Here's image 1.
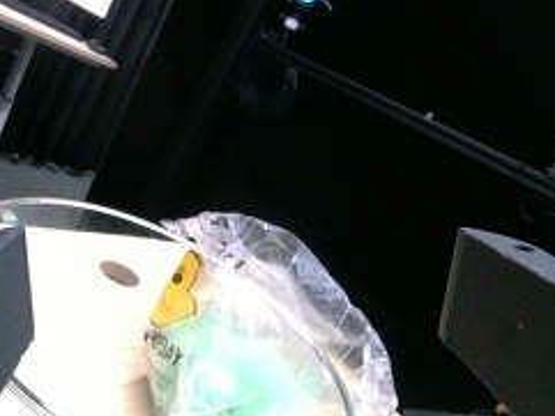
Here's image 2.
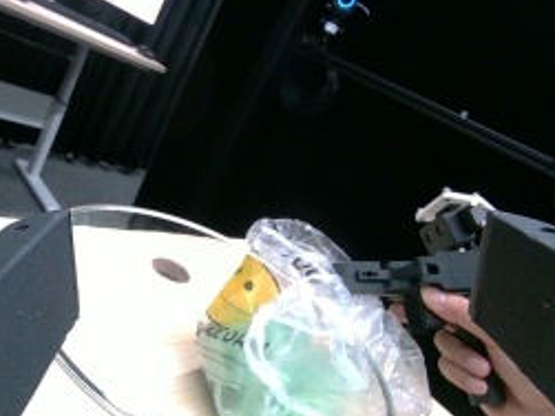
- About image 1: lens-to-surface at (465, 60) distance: 141 centimetres
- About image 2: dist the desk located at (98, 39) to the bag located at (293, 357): 174 centimetres
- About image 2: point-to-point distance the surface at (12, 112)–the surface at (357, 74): 136 centimetres
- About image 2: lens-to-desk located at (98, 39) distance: 174 centimetres
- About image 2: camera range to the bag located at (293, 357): 32 centimetres
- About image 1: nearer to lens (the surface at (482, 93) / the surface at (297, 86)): the surface at (482, 93)
